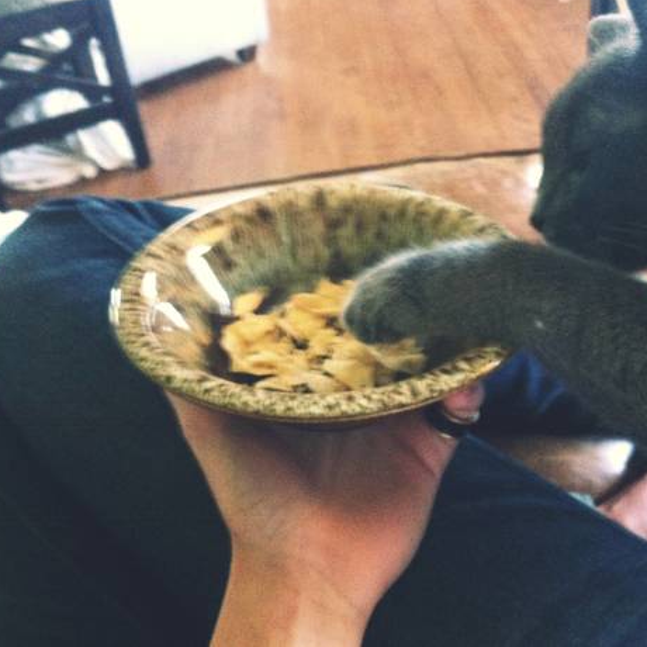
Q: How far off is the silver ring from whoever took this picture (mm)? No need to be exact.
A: It's about 494 millimeters away.
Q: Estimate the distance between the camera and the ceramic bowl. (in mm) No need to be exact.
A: It's 552 millimeters away.
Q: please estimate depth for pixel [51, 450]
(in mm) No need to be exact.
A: Around 574 millimeters.
